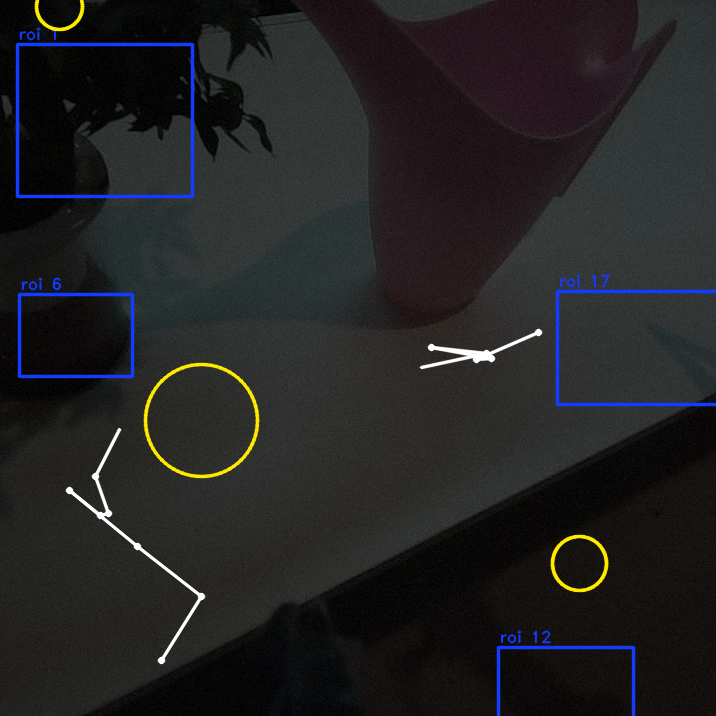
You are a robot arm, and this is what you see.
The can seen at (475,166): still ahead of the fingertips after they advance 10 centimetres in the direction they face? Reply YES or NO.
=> YES
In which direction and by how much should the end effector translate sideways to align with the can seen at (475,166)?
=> right by 6.5 centimetres
